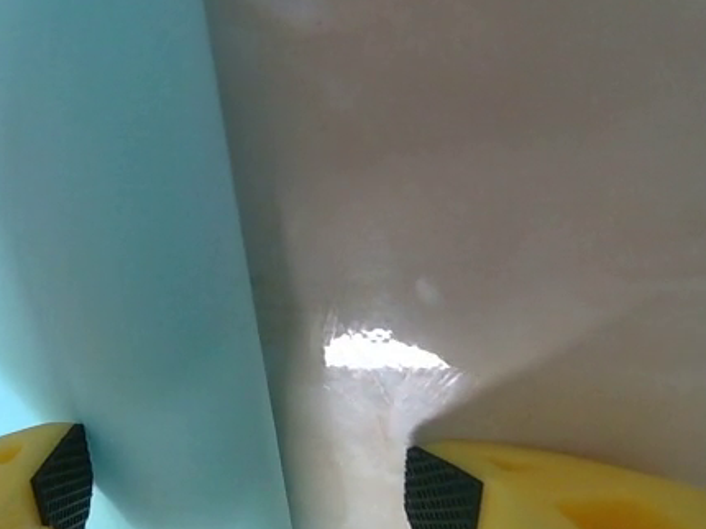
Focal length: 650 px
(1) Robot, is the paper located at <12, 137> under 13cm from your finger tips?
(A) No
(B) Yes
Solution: B
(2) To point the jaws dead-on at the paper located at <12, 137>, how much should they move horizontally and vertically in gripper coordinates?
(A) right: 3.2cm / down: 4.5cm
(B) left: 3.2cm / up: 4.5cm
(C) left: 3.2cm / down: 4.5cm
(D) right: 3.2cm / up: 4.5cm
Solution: B
